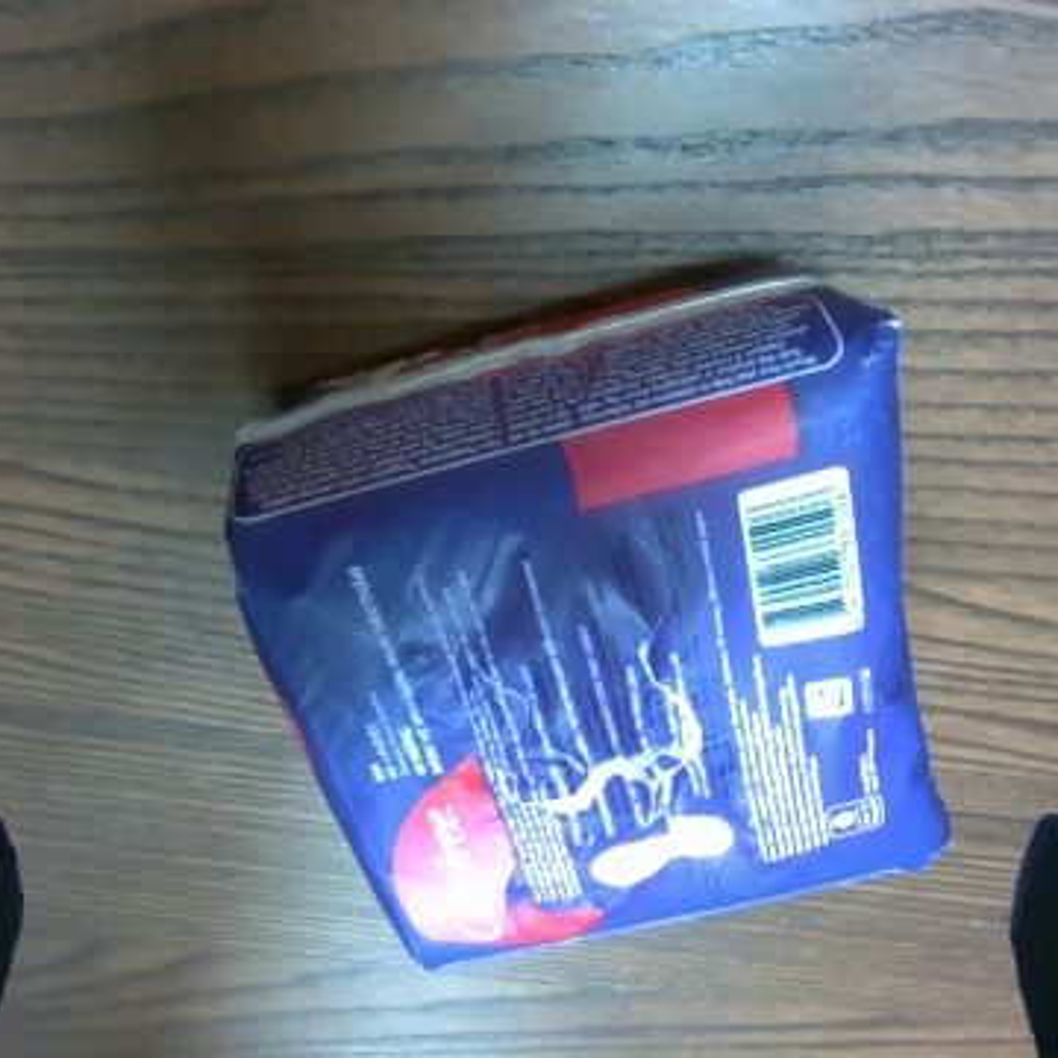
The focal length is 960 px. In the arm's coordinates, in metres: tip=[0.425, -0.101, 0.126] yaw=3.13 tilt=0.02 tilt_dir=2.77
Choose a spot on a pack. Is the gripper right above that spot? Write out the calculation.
Pack: pixel (562, 524)
Spot straight below the gripper: (482, 536)
Gap right in the image ≈ 0.013 m
Gap up in the image ≈ 0.002 m
Image right, in the arm's axes = (cos(yaw), sin(yaw)) = (cos(3.13), sin(3.13)) = (-1.000, 0.012)
Image up, in the arm's axes = (-sin(yaw), cos(yaw)) = (-0.012, -1.000)
Move = gap right × image right + gap up × image up = 0.013 × (-1.000, 0.012) + 0.002 × (-0.012, -1.000) = (-0.013, -0.002) m
New position = tip + move = (0.425, -0.101) + (-0.013, -0.002) = (0.412, -0.103) m
Distance to move = √((-0.013)² + (-0.002)²) = 0.013 m
Lined up (within 0.02 m)? 0.013 < 0.02, so yes
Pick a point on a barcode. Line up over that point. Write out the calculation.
Barcode: pixel (797, 512)
Spot straight below the gripper: (482, 536)
Gap right in the image ≈ 0.053 m
Gap up in the image ≈ 0.004 m
Image right, in the arm's axes = (cos(yaw), sin(yaw)) = (cos(3.13), sin(3.13)) = (-1.000, 0.012)
Image up, in the arm's axes = (-sin(yaw), cos(yaw)) = (-0.012, -1.000)
Move = gap right × image right + gap up × image up = 0.053 × (-1.000, 0.012) + 0.004 × (-0.012, -1.000) = (-0.053, -0.003) m
New position = tip + move = (0.425, -0.101) + (-0.053, -0.003) = (0.372, -0.104) m
Distance to move = √((-0.053)² + (-0.003)²) = 0.053 m
Already lined up (within 0.02 m)? 0.053 ≥ 0.02, so no
